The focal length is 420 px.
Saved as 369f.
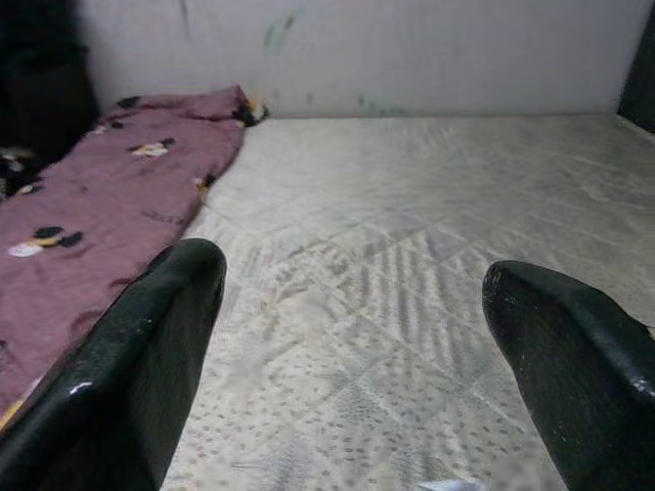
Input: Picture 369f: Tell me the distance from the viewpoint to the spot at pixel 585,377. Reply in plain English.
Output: The z-distance from the camera to the spot at pixel 585,377 is 6.6 centimeters.
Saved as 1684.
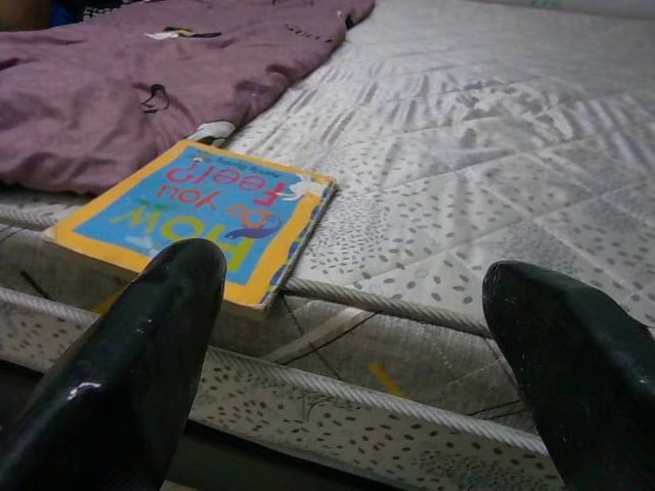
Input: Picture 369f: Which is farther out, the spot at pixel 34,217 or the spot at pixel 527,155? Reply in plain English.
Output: In terms of distance to the camera, between the spot at pixel 34,217 and the spot at pixel 527,155 the larger belongs to the spot at pixel 527,155.
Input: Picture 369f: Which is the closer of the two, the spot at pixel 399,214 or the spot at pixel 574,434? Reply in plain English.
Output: Between the spot at pixel 399,214 and the spot at pixel 574,434, the one that comes first in depth is the spot at pixel 574,434.
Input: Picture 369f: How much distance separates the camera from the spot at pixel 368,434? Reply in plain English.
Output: From the look of it, the spot at pixel 368,434 is 46.9 centimeters from the camera.
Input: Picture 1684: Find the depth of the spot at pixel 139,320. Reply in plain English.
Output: Looking through the camera, the spot at pixel 139,320 is about 6.4 centimeters away.
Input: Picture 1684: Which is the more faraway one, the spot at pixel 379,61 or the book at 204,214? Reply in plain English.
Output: In terms of distance to the camera, between the spot at pixel 379,61 and the book at 204,214 the larger belongs to the spot at pixel 379,61.
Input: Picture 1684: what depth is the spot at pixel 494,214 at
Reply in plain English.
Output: Measured from the camera, the spot at pixel 494,214 is 37.5 centimeters away.
